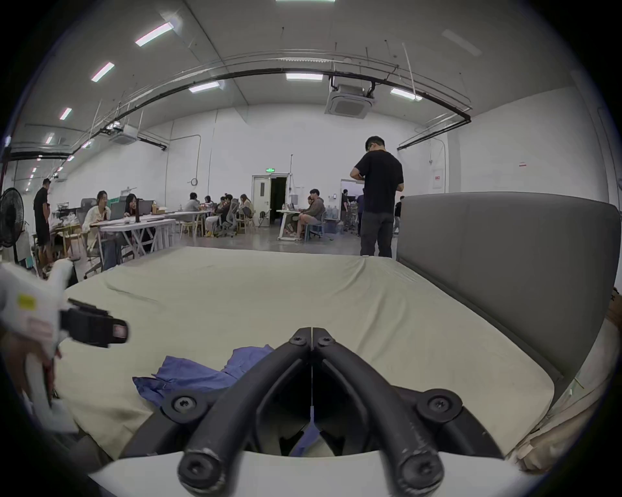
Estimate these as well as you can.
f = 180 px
Prompt: For this photo, is the point at (x=227, y=370) or the point at (x=340, y=302) closer to the camera? Format: JSON
Response: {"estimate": "point at (x=227, y=370)"}

Prompt: Which is at a greater distance from the camera, the point at (x=413, y=335) or the point at (x=405, y=206)? Format: JSON
Response: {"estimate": "point at (x=405, y=206)"}

Prompt: How long would a straight line from the point at (x=402, y=130) to the point at (x=208, y=248) be, in centimeters? Format: JSON
Response: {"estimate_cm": 867.0}

Prompt: From the camera, how far is the point at (x=208, y=248), in centimeters? Format: JSON
Response: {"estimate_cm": 138.5}

